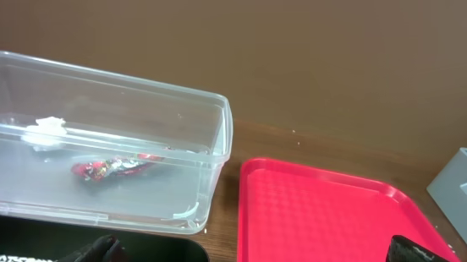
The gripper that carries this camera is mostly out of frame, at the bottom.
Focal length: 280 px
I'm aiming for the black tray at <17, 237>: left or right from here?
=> left
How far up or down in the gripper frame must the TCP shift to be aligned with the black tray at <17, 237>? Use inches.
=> 3.7in down
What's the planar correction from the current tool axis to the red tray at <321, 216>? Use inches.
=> 3.7in right; 7.1in down
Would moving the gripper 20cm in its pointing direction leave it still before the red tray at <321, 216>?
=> yes
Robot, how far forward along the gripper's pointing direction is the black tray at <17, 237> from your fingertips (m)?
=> 0.104m
